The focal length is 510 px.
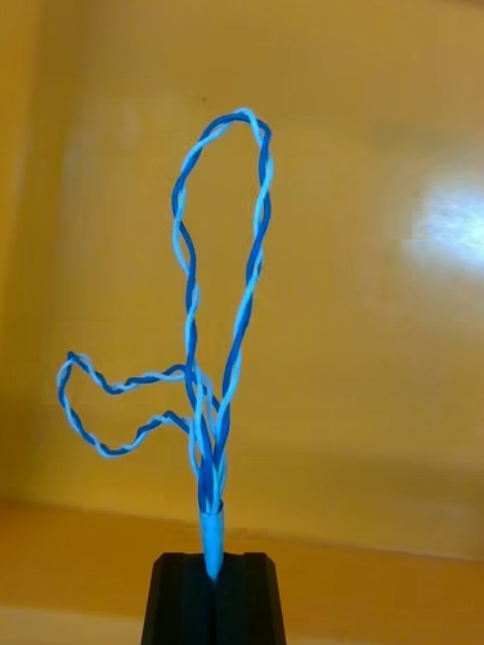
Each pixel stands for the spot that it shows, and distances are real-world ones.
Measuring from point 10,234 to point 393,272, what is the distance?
0.178m

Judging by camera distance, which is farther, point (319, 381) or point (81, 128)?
point (319, 381)

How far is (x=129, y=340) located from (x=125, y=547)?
9.5cm

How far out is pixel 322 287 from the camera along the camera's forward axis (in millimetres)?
243

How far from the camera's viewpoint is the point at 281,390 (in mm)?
248

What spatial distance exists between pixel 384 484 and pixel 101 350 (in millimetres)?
157

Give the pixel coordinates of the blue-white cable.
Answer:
(223, 335)

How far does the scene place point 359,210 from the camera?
24.0 centimetres

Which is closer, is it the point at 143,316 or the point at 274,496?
the point at 143,316

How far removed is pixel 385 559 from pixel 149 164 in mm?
228

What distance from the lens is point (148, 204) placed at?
0.227 metres

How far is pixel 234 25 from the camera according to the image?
220 mm

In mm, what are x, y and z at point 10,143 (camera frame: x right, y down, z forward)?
(-100, -78, 214)

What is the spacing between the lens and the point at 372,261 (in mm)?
244

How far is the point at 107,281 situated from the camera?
231mm

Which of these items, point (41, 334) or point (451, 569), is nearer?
point (41, 334)

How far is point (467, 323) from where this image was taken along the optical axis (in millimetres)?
255

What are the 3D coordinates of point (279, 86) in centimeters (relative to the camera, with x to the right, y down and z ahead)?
(1.7, -10.5, 22.7)
